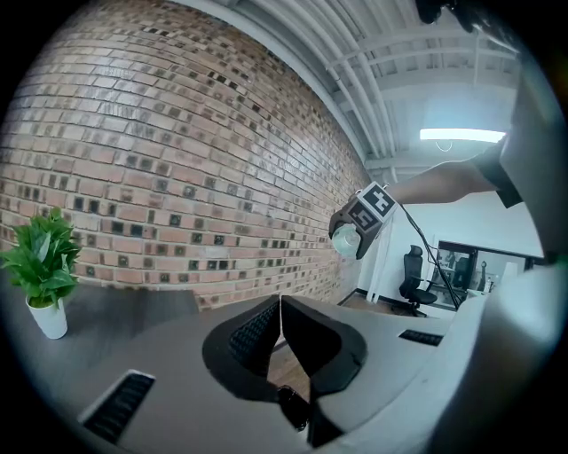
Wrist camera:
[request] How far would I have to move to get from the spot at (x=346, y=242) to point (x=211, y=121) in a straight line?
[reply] Around 70.8cm, point to point.
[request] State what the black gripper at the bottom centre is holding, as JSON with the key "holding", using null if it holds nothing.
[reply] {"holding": null}
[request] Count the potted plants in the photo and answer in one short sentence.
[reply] There is one potted plant.
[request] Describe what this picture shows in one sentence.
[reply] A fisheye view from above a black gripper shows a grey work surface beside a brick wall, with a leafy green plant in a white pot on the left and a person's outstretched arm with a black-and-white patterned marker at the hand on the right.
